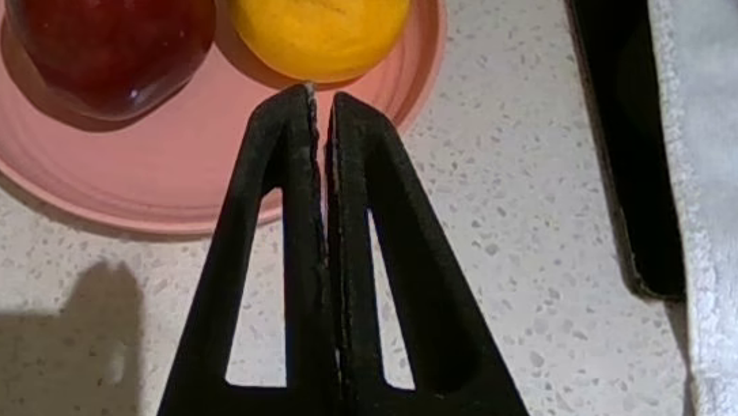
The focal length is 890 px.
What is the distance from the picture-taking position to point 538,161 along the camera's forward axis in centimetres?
34.7

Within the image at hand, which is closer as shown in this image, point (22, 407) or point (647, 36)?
point (22, 407)

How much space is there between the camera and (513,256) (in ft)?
1.070

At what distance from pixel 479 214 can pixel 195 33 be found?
0.122 meters

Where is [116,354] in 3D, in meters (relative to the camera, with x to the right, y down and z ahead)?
(-0.085, 0.049, 0.290)

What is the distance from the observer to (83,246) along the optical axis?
307 mm

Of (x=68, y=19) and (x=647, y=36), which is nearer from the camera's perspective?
(x=68, y=19)

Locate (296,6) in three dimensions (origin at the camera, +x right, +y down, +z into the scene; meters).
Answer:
(-0.025, -0.069, 0.301)

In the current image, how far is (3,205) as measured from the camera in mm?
311

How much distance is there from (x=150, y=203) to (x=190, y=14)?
70 mm

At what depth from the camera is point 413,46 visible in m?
0.355

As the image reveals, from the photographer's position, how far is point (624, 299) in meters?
0.322

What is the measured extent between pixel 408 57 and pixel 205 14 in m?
0.088

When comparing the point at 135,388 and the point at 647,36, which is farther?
the point at 647,36

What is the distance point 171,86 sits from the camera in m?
0.309

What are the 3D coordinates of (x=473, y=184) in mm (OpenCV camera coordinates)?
(37, -9, 339)

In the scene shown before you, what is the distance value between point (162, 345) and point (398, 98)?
0.424 feet

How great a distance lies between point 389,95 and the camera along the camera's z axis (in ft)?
1.125

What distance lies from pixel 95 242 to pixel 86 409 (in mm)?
61

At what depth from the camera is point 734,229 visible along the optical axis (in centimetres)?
32.7

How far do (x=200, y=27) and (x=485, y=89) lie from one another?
0.398 feet
